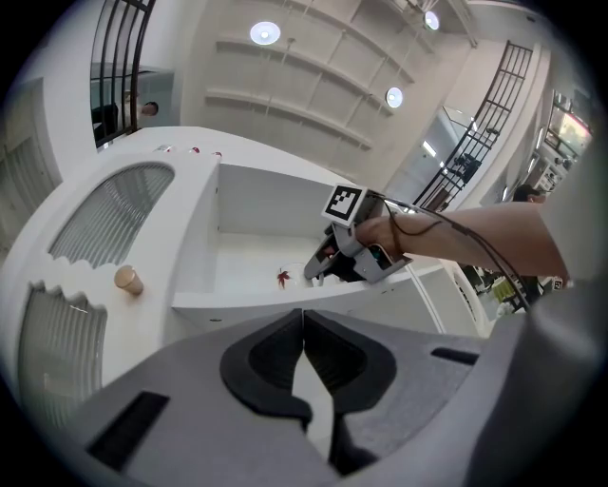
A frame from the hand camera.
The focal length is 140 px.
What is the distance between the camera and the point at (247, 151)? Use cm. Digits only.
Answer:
113.9
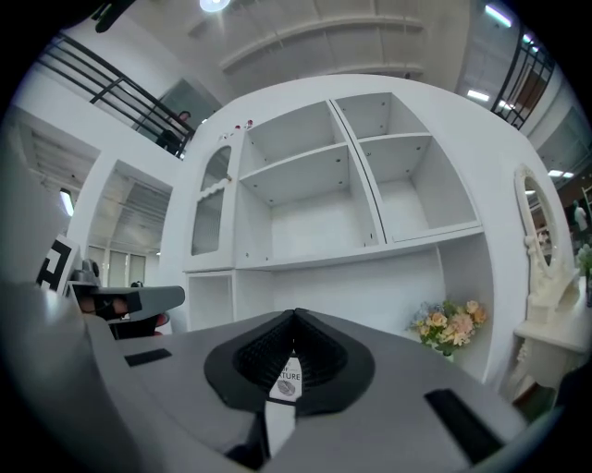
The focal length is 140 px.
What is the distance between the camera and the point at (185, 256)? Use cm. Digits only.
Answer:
49.6
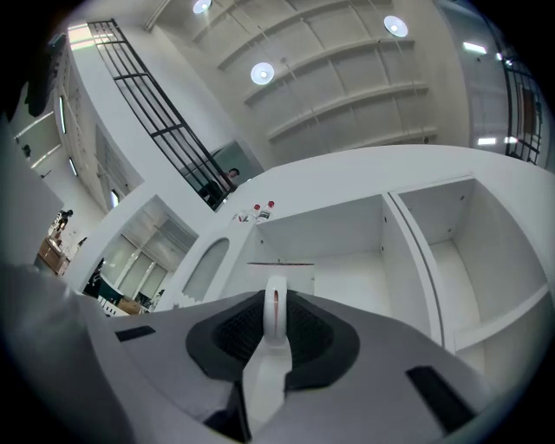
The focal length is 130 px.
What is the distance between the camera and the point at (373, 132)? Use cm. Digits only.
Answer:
318.4
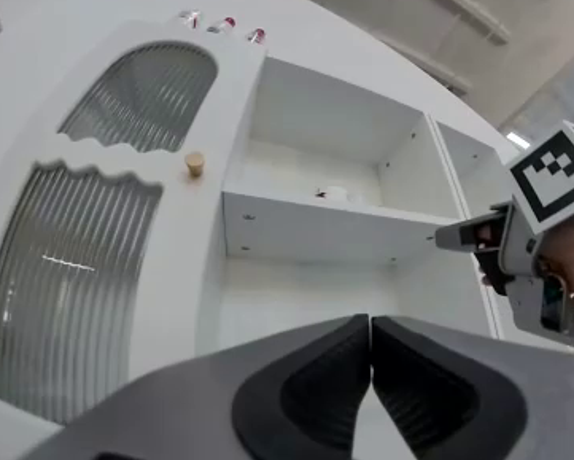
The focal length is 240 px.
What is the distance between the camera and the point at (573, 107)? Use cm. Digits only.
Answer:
238.3
